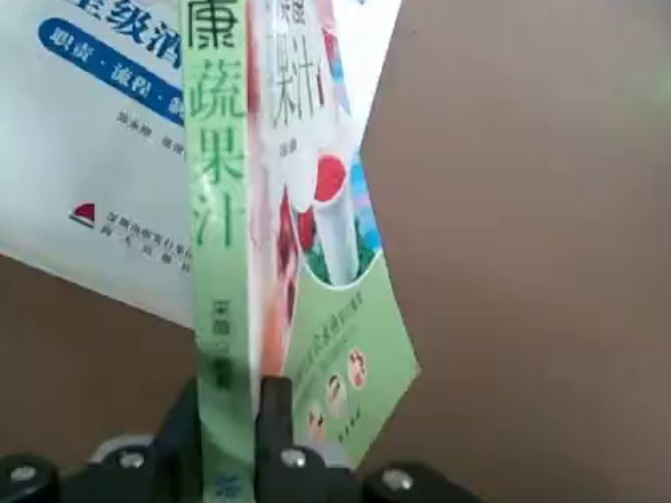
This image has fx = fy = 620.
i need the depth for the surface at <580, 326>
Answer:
445 mm
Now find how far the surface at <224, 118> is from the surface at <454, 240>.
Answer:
300 mm
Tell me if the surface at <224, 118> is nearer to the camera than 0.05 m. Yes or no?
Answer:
no
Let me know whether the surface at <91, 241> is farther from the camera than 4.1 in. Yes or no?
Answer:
yes
